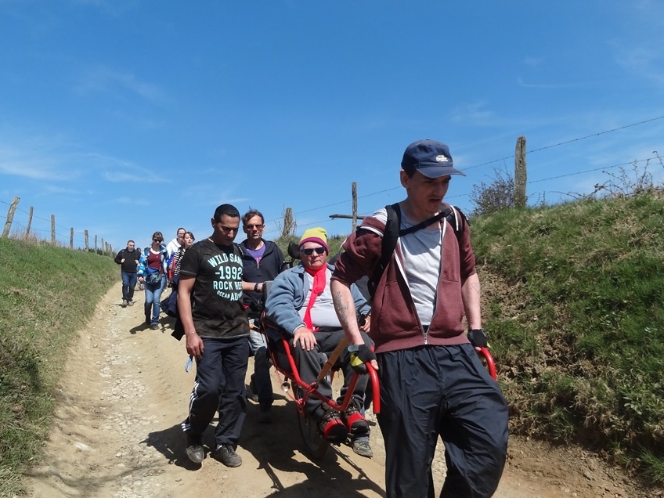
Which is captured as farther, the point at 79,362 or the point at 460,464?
the point at 79,362

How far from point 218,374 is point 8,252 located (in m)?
10.3

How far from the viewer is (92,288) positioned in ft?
54.9

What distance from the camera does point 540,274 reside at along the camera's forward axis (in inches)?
260

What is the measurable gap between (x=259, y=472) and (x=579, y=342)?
3224 mm

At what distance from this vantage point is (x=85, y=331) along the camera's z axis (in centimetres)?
1059

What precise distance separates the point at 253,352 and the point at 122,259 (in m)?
10.5

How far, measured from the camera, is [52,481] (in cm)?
394

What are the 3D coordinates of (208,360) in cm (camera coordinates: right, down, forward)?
(-107, 96, 454)

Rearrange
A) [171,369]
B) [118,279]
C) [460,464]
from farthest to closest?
1. [118,279]
2. [171,369]
3. [460,464]

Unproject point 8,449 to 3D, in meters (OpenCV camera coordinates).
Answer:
(-2.39, 1.48, 3.87)

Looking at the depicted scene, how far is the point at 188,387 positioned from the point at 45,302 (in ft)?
14.2

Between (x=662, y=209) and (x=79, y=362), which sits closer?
(x=662, y=209)

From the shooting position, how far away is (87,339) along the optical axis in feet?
32.8

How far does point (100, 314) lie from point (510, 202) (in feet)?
34.6

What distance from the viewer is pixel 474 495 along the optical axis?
8.49 ft

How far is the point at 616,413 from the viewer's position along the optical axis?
434 centimetres

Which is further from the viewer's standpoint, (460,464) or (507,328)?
(507,328)

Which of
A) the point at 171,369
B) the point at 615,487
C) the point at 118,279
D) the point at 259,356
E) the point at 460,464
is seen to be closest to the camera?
the point at 460,464

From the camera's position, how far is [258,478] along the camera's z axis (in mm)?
4254

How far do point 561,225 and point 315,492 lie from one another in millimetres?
5244

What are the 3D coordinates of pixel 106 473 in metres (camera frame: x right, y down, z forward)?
(-1.93, 1.92, 4.48)

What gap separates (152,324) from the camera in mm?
11488
